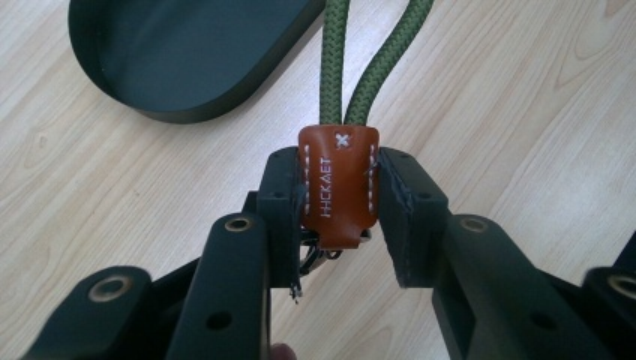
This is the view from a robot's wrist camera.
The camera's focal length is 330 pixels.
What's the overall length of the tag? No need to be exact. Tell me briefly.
Around 4 centimetres, longest side.
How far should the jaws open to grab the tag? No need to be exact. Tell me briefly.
I'd estimate 2 centimetres.
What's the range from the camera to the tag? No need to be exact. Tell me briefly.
Estimated at 9 centimetres.
